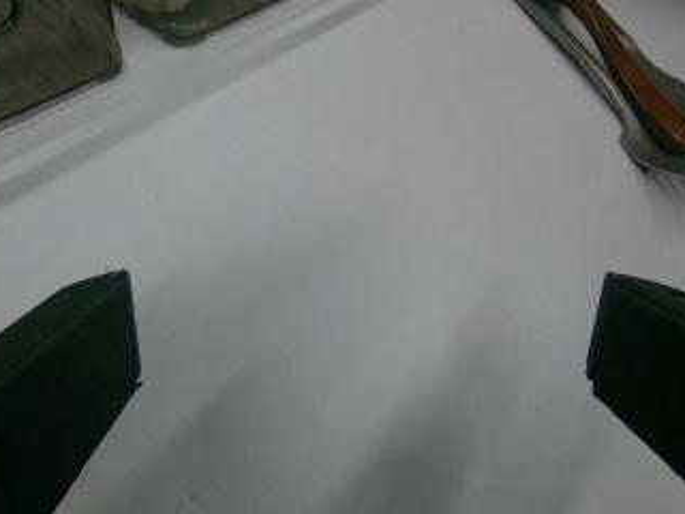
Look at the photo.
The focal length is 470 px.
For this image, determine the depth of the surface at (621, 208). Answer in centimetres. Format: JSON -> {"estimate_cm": 18.2}
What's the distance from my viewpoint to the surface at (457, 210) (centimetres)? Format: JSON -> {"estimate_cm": 16.9}
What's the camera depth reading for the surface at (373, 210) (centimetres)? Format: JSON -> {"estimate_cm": 16.3}
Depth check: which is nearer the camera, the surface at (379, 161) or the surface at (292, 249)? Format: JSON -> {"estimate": "surface at (292, 249)"}
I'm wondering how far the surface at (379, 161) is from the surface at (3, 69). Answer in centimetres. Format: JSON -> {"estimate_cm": 13.2}
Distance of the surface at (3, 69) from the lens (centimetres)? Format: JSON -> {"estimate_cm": 14.7}
